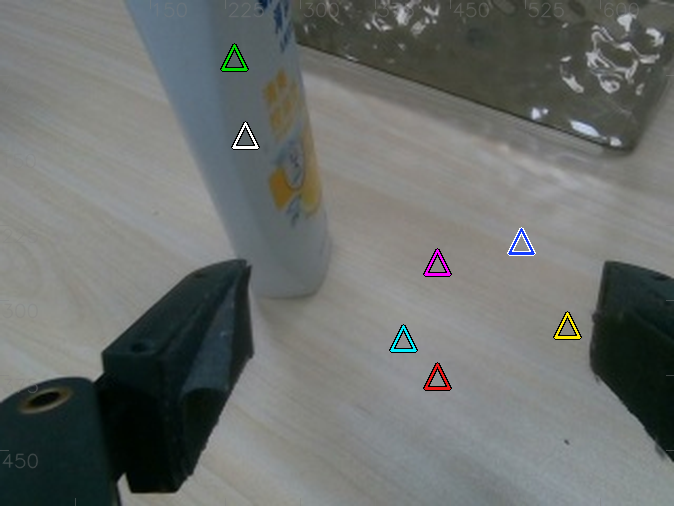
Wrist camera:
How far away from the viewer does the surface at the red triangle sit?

16.3 cm.

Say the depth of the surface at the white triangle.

12.0 cm.

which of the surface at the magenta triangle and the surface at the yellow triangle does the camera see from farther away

The surface at the magenta triangle.

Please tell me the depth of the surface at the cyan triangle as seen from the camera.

17.4 cm.

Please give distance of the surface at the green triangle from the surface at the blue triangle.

14.3 cm.

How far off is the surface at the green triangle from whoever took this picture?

10.7 cm.

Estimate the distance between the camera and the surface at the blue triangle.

19.7 cm.

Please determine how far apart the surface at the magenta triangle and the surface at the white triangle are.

10.6 cm.

